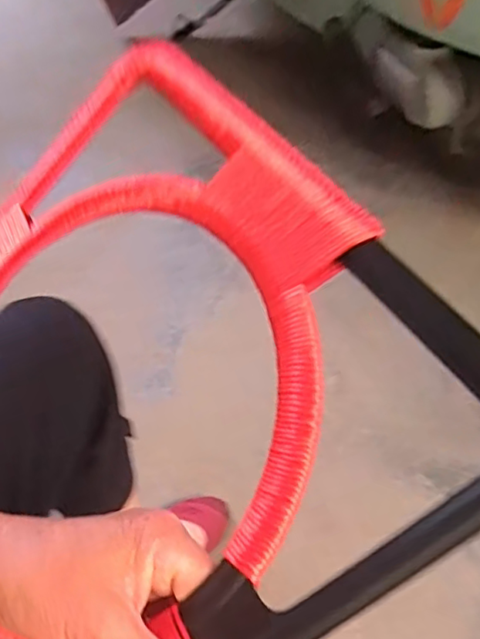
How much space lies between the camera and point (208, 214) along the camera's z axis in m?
0.312

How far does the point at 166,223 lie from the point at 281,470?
3.649ft

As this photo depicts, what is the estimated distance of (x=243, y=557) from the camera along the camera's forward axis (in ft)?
0.773

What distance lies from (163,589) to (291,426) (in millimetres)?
91

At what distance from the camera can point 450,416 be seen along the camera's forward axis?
1.059 meters

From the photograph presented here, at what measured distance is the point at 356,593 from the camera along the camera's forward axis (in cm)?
21.5

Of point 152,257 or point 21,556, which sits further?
point 152,257

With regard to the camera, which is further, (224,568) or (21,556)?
(224,568)

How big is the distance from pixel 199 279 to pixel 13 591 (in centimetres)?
108.5

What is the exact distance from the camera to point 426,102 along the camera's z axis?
1292mm

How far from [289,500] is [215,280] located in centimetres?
104.0

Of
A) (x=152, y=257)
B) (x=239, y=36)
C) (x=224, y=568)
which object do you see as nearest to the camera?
(x=224, y=568)

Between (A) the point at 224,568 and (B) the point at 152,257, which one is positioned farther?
(B) the point at 152,257

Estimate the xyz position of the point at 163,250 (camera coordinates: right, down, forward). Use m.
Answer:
(-0.172, -0.130, 1.297)

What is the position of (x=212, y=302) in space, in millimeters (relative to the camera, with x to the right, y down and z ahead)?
(-64, -21, 1243)

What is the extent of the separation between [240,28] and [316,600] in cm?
191.5

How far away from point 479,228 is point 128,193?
1.152 m

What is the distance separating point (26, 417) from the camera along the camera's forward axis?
1.673 feet

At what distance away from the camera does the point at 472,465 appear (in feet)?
3.262

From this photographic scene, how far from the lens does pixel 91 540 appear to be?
0.227m

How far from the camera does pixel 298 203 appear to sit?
0.951 feet

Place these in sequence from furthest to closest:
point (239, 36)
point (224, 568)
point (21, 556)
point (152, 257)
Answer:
point (239, 36), point (152, 257), point (224, 568), point (21, 556)

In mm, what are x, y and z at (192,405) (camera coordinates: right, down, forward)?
(-89, 160, 1050)
